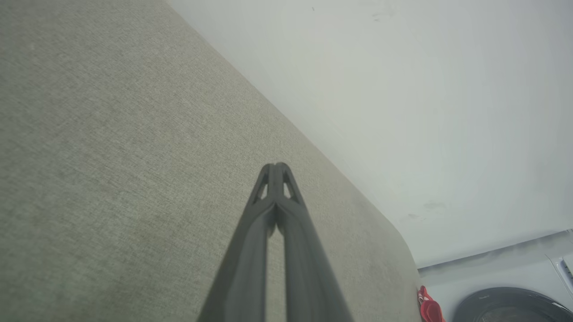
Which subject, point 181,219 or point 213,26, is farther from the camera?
point 213,26

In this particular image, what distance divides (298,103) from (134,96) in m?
0.468

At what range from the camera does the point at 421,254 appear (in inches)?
41.62

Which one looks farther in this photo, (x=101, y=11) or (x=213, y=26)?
(x=213, y=26)

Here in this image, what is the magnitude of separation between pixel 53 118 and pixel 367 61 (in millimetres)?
575

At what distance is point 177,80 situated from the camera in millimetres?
257

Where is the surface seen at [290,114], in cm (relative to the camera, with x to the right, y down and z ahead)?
(1.7, -11.4, 65.2)

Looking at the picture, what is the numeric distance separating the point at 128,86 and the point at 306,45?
43.2 cm

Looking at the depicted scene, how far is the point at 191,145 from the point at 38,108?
4.40 inches

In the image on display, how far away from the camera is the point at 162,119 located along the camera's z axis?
0.698 ft

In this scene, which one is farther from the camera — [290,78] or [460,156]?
[460,156]

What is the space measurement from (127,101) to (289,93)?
0.460m

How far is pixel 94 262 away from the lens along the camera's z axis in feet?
0.422

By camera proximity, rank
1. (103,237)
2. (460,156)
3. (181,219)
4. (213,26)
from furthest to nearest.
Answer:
1. (460,156)
2. (213,26)
3. (181,219)
4. (103,237)

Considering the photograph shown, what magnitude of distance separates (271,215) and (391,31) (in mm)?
571

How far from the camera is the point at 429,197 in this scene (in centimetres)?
81.5

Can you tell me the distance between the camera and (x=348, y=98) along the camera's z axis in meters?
0.605

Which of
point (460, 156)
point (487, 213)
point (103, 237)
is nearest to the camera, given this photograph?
point (103, 237)

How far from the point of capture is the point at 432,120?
2.041 ft

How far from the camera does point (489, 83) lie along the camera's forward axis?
21.48 inches

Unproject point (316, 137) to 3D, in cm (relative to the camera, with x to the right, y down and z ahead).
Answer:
(9.8, -4.9, 69.3)

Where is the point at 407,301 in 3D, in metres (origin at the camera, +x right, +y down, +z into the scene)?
(0.239, 0.290, 0.417)

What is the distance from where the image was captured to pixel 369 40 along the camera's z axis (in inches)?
20.22
